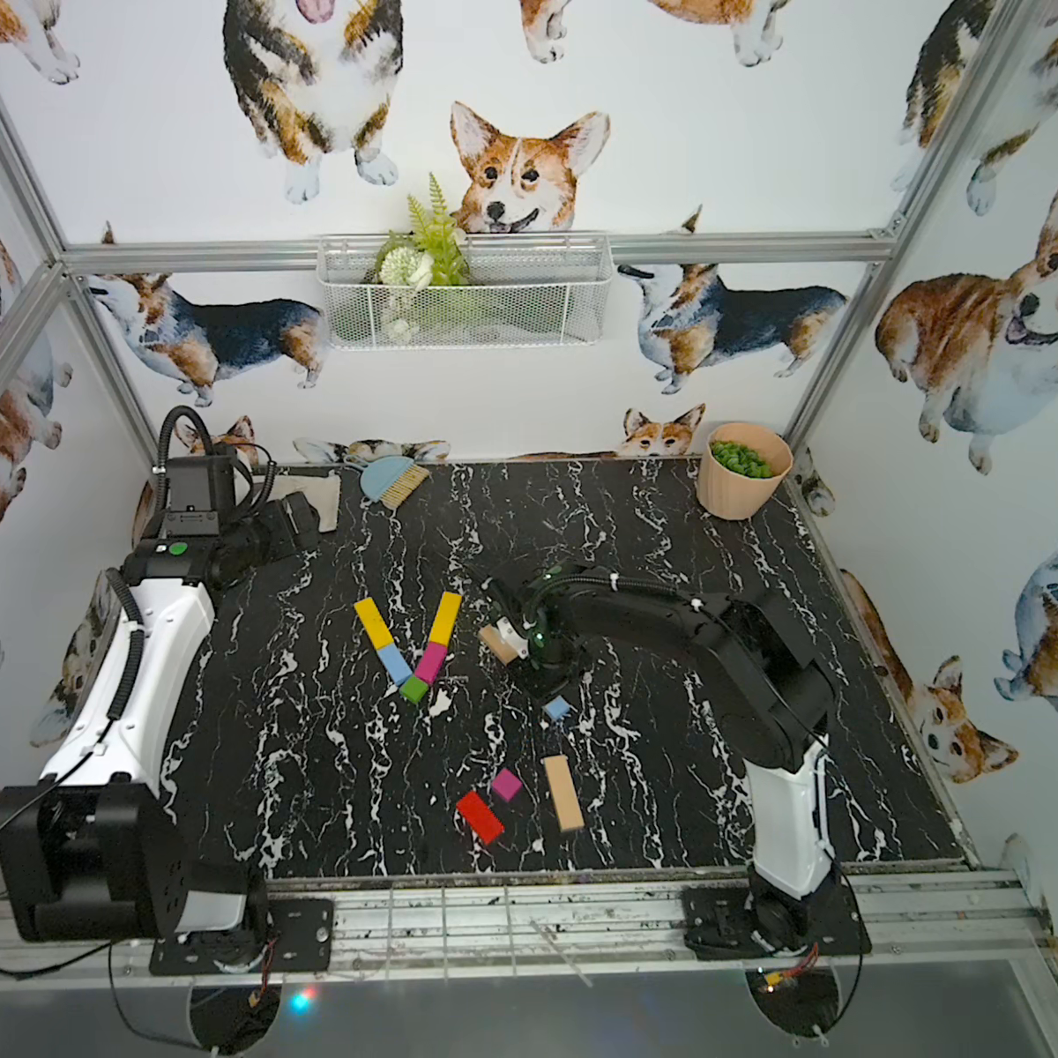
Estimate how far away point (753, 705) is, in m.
0.521
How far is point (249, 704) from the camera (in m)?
0.938
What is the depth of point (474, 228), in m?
0.945
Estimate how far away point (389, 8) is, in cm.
74.6
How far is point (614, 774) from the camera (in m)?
0.874
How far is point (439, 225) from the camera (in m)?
0.817
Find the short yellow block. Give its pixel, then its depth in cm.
(377, 629), 100.4 cm
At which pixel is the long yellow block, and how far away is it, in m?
(450, 604), 1.042 m
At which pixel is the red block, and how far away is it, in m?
(481, 817), 0.818 m
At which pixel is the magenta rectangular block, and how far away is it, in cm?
(432, 659), 98.5 cm
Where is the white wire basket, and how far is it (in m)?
(525, 290), 0.861 m
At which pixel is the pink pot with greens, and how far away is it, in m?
(742, 464), 1.084 m
